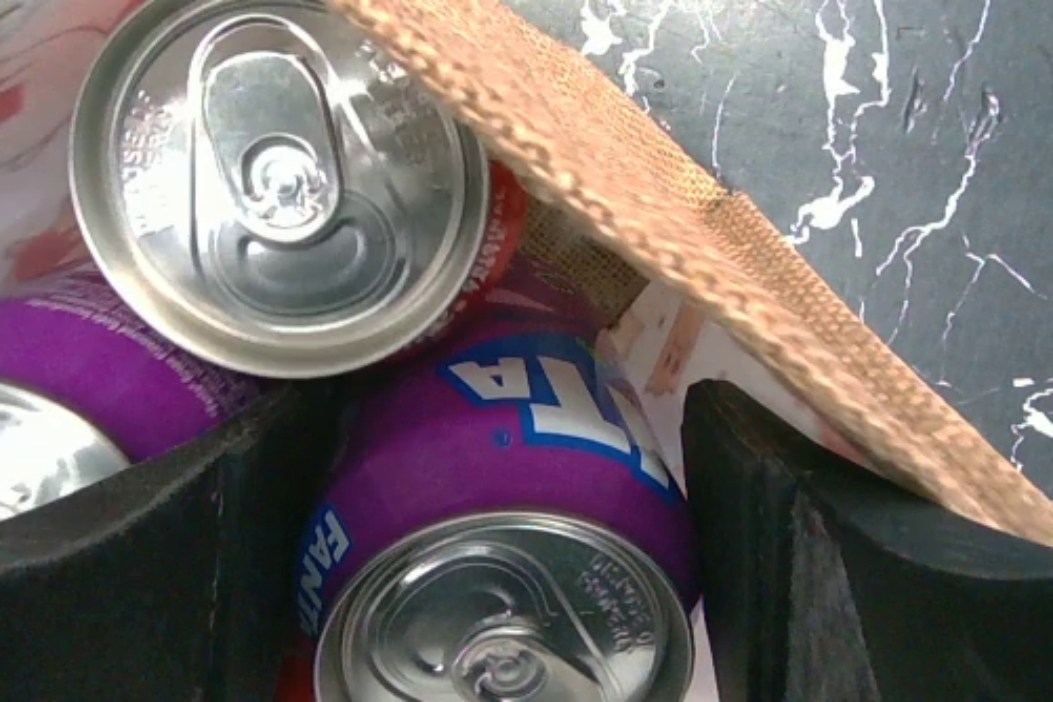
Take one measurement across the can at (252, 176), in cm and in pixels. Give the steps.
Actual span ≈ 5.4 cm
Endpoints: (105, 45), (430, 335)
Apparent span = √((430 − 105)² + (335 − 45)²) = 436 px
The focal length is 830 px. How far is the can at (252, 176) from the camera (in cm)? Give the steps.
Distance = focal length × actual span ÷ apparent span = 830 × 5.4 ÷ 436 = 10.3 cm
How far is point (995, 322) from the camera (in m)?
0.25
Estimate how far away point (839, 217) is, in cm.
23.3
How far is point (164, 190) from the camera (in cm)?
10.6
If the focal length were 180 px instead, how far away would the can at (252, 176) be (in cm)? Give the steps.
Distance = focal length × actual span ÷ apparent span = 180 × 5.4 ÷ 436 = 2.2 cm
